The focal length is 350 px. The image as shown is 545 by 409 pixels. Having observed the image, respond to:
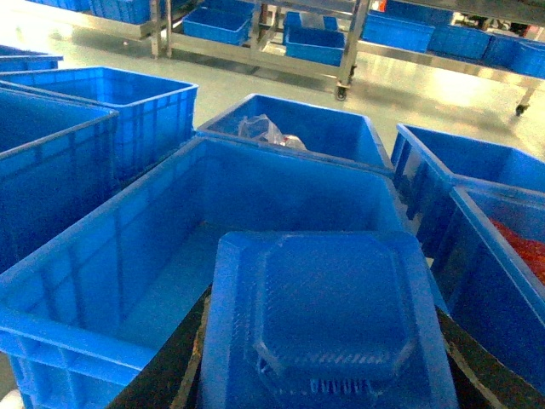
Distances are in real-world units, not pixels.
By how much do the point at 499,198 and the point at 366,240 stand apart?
1.928 ft

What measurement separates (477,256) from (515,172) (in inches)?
24.70

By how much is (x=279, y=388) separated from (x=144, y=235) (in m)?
0.382

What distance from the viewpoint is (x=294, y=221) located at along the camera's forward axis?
60.9 cm

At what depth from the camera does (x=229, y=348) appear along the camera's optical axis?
2.48 inches

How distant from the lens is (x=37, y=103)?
62.9 centimetres

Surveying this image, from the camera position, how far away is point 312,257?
2.87 inches

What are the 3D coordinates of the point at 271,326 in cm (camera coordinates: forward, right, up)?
(6.5, -0.2, -2.2)

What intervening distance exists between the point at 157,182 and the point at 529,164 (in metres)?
0.919

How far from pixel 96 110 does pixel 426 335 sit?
0.695 meters

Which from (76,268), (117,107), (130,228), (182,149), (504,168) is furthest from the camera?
(504,168)

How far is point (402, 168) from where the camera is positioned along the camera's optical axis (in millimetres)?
877

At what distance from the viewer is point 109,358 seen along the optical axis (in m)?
0.187

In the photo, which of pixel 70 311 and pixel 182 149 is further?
pixel 182 149

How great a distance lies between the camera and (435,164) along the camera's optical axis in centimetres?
63.6

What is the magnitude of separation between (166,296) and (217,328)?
0.420 m

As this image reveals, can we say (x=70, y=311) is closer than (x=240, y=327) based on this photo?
No

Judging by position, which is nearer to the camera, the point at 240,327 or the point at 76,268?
the point at 240,327

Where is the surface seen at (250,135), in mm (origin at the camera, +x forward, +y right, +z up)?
(805, -70, 181)

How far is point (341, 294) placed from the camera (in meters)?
0.069

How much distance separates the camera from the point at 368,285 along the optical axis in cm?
7.0

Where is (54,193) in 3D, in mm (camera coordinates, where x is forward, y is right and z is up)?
(494, -327, 27)

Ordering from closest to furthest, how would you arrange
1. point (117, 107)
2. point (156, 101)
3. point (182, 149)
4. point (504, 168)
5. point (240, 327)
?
point (240, 327) → point (182, 149) → point (117, 107) → point (156, 101) → point (504, 168)
